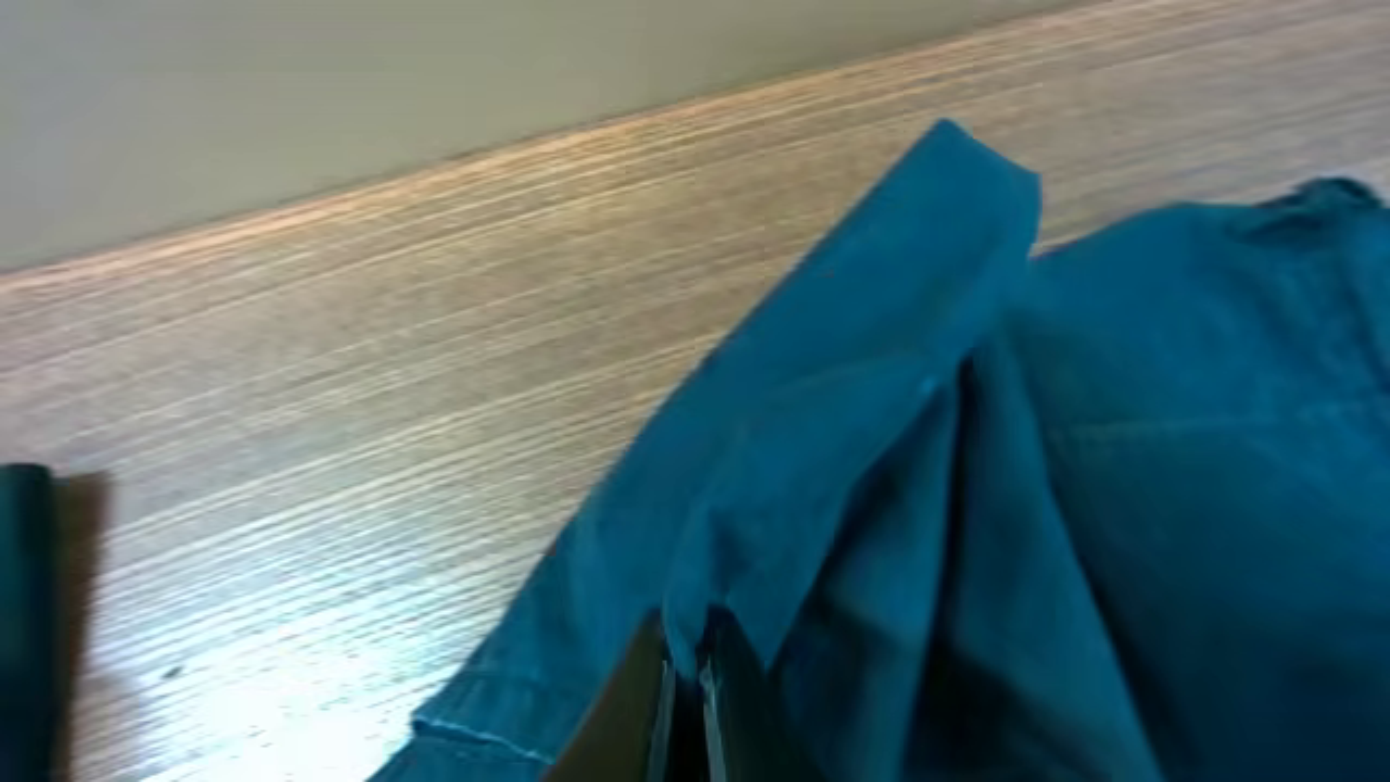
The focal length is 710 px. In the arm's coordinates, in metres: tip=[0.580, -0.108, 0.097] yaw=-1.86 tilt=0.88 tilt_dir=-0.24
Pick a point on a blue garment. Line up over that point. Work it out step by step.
Blue garment: at (1011, 476)
Where the gripper would land: (712, 673)
Offset right in the image ≈ 0.083 m
Offset up in the image ≈ 0.051 m
Image right, in the arm's axes = (cos(yaw), sin(yaw)) = (cos(-1.86), sin(-1.86)) = (-0.285, -0.958)
Image up, in the arm's axes = (-sin(yaw), cos(yaw)) = (0.958, -0.285)
Move = offset right × image right + offset up × image up = 0.083 × (-0.285, -0.958) + 0.051 × (0.958, -0.285) = (0.025, -0.094) m
New position = tip + move = (0.580, -0.108) + (0.025, -0.094) = (0.605, -0.202) m
Length of the move = √(0.025² + (-0.094)²) = 0.097 m
Lined up before moving (within 0.02 m)? 0.097 ≥ 0.02, so no
